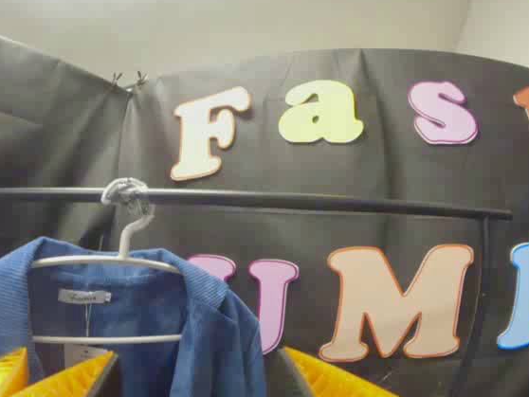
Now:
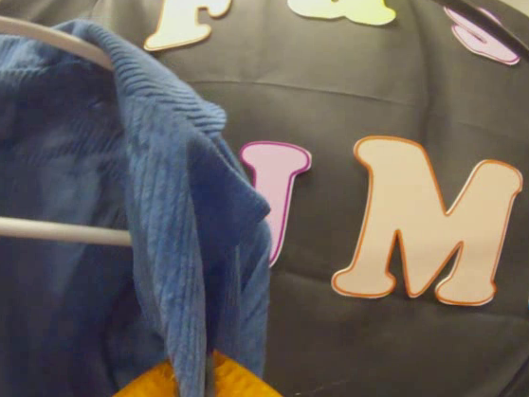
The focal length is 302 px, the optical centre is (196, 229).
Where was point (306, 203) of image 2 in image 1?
[297, 300]
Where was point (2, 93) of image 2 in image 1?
[140, 287]
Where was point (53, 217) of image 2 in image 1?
[163, 332]
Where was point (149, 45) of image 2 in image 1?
[174, 174]
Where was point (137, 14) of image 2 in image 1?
[160, 138]
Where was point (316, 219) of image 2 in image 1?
[305, 311]
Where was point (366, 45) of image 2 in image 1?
[339, 165]
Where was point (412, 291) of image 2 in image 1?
[384, 353]
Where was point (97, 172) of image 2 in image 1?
[178, 310]
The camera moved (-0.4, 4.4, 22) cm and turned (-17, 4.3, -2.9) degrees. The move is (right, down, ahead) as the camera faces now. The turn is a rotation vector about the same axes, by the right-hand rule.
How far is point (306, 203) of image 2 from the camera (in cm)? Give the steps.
Same point in image 1: (297, 300)
Lens distortion: too large to triangulate
Depth by eye: about 47.3 cm
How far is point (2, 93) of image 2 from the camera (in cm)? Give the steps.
Same point in image 1: (140, 287)
Lens distortion: too large to triangulate
Depth by eye: about 9.7 cm
